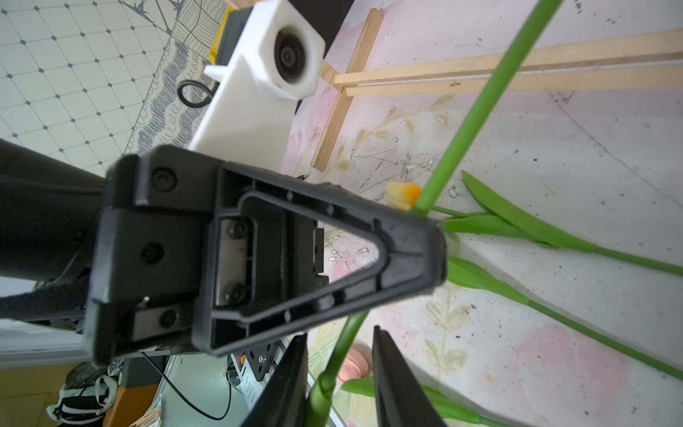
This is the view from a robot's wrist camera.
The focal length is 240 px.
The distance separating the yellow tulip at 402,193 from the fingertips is 0.19 m.
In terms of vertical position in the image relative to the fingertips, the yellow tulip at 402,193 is further up.
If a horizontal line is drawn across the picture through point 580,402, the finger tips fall above it.
